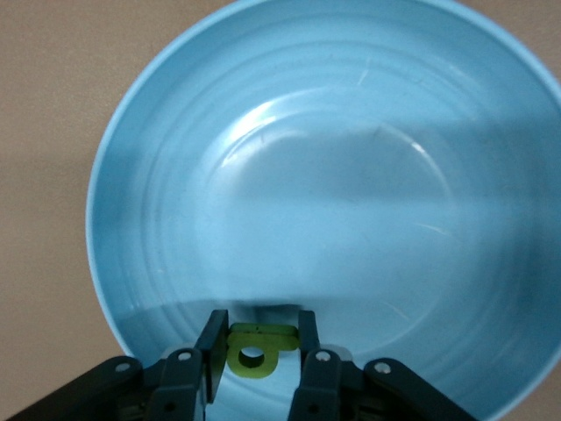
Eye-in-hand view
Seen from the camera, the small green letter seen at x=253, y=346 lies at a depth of 14.8 cm.
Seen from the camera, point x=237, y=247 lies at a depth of 15.8 cm.
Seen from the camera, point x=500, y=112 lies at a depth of 12.7 cm.
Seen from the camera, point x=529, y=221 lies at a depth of 13.7 cm.
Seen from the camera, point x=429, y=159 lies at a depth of 14.2 cm.
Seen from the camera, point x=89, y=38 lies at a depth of 14.8 cm.
